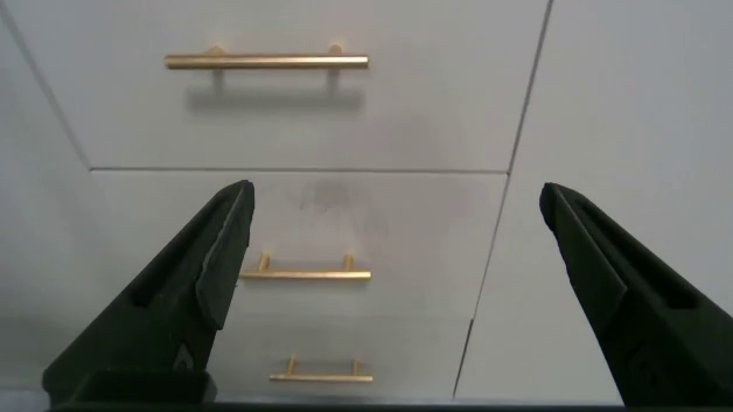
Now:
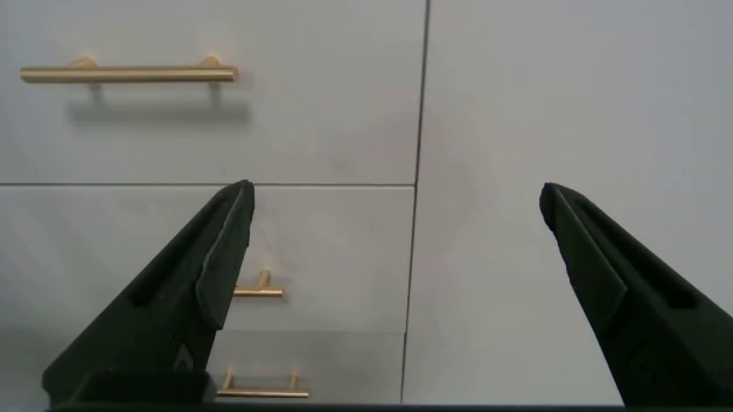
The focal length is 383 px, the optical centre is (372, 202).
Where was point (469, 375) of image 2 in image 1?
[527, 362]
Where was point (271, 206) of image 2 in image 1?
[365, 192]
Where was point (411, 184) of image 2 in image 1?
[505, 172]
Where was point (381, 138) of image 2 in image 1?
[483, 125]
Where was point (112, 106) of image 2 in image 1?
[233, 94]
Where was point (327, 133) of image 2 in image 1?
[432, 120]
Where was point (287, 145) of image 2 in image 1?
[392, 132]
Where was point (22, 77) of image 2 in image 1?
[165, 64]
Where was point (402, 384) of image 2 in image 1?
[459, 371]
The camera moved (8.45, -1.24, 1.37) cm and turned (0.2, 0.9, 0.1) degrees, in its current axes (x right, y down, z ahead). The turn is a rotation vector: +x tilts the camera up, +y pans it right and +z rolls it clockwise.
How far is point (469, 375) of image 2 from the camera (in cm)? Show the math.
Match in image 1: (527, 362)
Lens distortion: small
With the camera's turn undone = (527, 362) rotated by (-0.2, -0.9, -0.1) degrees = (521, 362)
Parallax in x = 521 − 469 = 52 px
Pixels from centre = 521 − 372 = 149 px
Depth = (focal length × move right − pixels from centre × move ahead) / parallax = (383 × 8.45 − 149 × 1.37) / 52 = (3236.35 − 204.13) / 52 = 3032.22 / 52 = 58.3 cm
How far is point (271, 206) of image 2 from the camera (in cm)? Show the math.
Match in image 1: (365, 192)
Lens distortion: small
With the camera's turn undone = (365, 192) rotated by (-0.2, -0.9, -0.1) degrees = (359, 193)
Parallax in x = 359 − 271 = 88 px
Pixels from centre = 359 − 372 = -13 px
Depth = (focal length × move right − pixels from centre × move ahead) / parallax = (383 × 8.45 − (-13) × 1.37) / 88 = (3236.35 − (-17.81)) / 88 = 3254.16 / 88 = 37.0 cm
